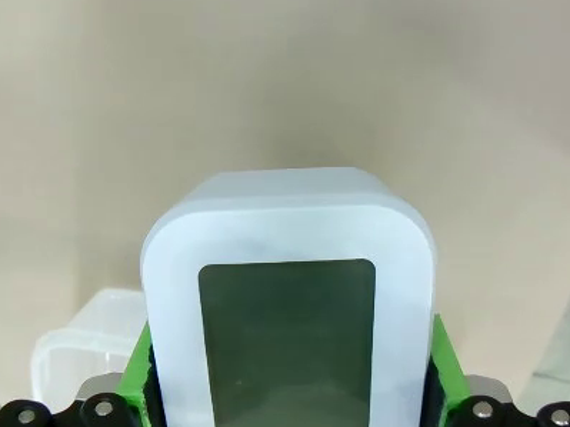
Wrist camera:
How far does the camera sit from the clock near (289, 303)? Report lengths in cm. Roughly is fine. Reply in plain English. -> Relative to the camera, the clock near (289, 303) sits at a depth of 11 centimetres.
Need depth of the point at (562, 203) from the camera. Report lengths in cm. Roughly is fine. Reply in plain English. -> From the viewpoint of this photo, the point at (562, 203) is 38 centimetres away.
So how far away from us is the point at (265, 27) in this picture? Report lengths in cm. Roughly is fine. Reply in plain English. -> From where the picture was taken, the point at (265, 27) is about 33 centimetres away.
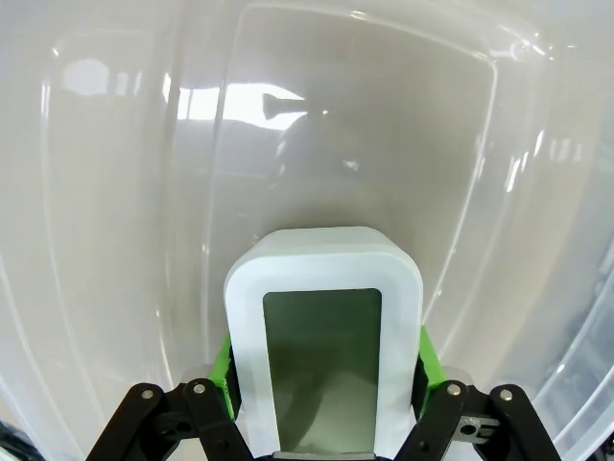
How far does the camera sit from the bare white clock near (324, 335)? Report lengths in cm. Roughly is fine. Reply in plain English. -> Relative to the camera, the bare white clock near (324, 335) sits at a depth of 11 centimetres.
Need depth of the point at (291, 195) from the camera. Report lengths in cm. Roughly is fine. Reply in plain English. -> From the viewpoint of this photo, the point at (291, 195) is 14 centimetres away.
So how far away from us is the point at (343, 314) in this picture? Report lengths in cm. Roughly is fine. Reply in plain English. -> From where the picture was taken, the point at (343, 314) is about 11 centimetres away.
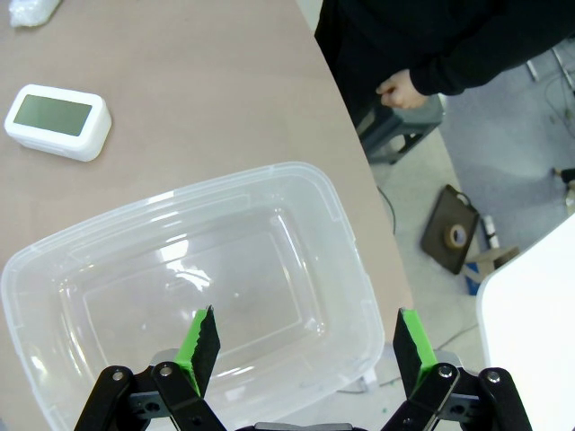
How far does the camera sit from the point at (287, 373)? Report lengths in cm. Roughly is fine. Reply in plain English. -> Relative to the camera, the point at (287, 373) sits at a depth of 35 centimetres.
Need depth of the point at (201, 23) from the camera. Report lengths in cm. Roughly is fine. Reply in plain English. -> From the viewpoint of this photo, the point at (201, 23) is 40 centimetres away.
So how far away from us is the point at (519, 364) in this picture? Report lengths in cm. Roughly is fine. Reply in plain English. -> From where the picture was taken, the point at (519, 364) is about 46 centimetres away.
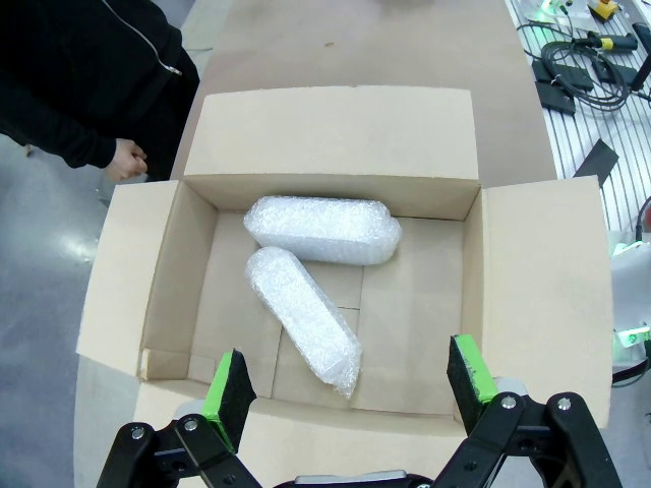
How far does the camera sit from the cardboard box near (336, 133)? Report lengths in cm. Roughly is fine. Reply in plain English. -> Relative to the camera, the cardboard box near (336, 133) sits at a depth of 40 centimetres.
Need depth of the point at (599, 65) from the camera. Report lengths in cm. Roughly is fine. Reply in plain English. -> From the viewpoint of this photo, the point at (599, 65) is 63 centimetres away.
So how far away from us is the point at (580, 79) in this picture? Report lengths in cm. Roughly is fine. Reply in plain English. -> From where the picture was taken, the point at (580, 79) is about 63 centimetres away.
